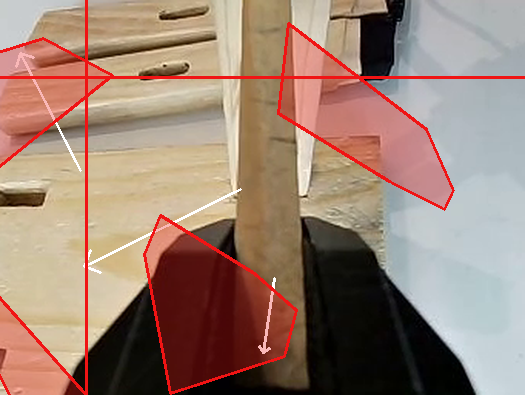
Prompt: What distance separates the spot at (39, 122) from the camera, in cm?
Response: roughly 27.8 centimeters

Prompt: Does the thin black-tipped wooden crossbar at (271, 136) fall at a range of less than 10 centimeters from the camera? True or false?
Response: true

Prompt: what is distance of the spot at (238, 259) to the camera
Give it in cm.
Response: roughly 7.4 centimeters

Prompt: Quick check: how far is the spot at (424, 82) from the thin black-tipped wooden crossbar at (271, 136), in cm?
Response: roughly 19.7 centimeters

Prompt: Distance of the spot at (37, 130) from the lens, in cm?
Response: roughly 28.7 centimeters

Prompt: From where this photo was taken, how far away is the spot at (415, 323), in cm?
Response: roughly 6.1 centimeters

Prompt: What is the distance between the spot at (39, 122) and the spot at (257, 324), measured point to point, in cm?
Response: roughly 25.5 centimeters

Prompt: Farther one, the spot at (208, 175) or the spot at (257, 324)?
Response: the spot at (208, 175)

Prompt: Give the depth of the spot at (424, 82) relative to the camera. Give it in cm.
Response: roughly 25.0 centimeters

